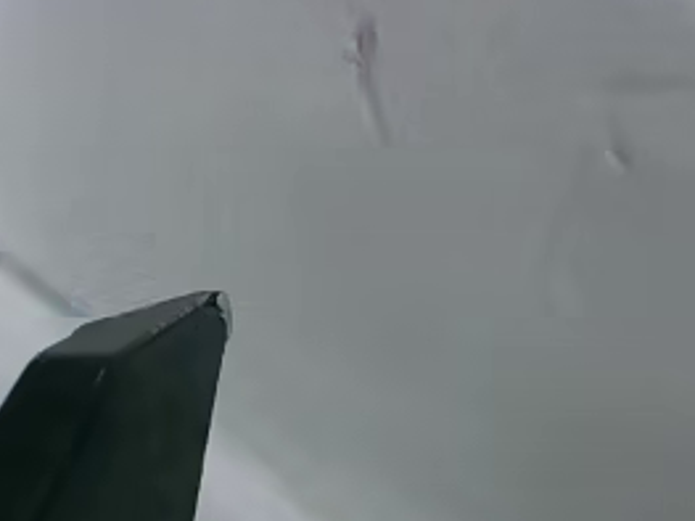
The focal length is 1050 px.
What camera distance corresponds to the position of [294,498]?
0.652ft

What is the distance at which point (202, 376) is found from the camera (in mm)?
100

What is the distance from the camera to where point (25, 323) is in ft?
0.739

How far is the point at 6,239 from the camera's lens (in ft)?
0.752

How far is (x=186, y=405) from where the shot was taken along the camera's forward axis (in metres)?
0.095

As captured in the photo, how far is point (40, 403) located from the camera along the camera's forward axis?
0.076m

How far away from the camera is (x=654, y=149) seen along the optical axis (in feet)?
0.409

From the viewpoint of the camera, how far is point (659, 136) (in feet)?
0.406
